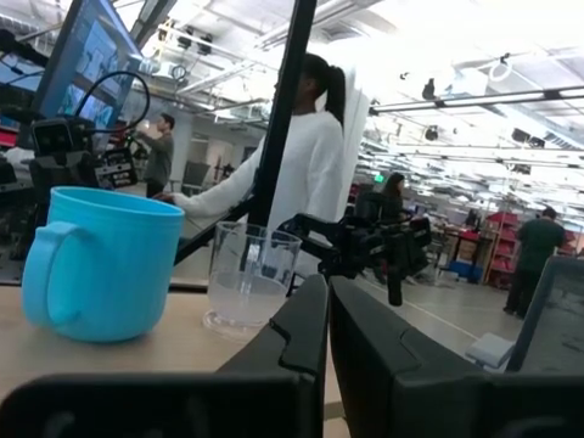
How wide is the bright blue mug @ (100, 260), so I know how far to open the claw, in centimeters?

It's about 9.1 centimeters across.

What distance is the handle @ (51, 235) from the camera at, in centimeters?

Depth: 21.8 centimeters.

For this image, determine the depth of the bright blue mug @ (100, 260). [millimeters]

245 millimeters.

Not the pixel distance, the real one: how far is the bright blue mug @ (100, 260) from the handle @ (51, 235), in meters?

Estimated: 0.035 meters.

